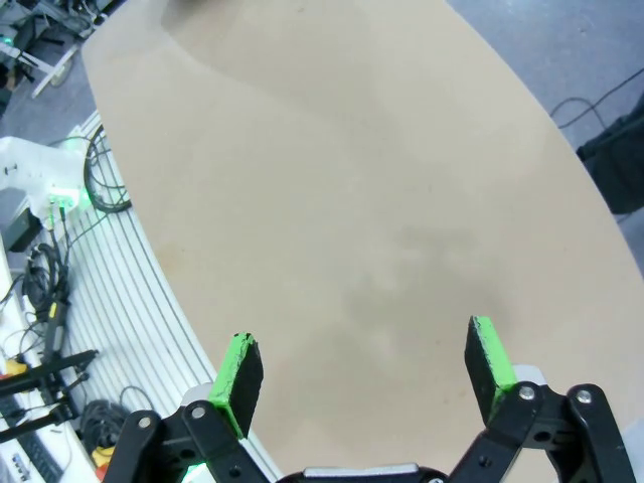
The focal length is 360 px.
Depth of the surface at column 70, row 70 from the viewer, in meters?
The distance from the camera to the surface at column 70, row 70 is 1.670 m.
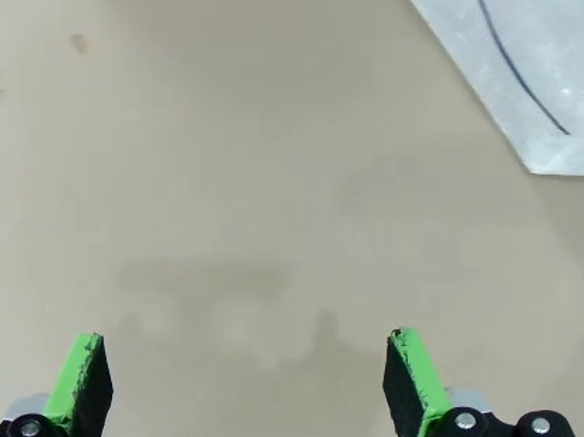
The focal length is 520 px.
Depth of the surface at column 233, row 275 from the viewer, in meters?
The distance from the camera to the surface at column 233, row 275 is 0.247 m.
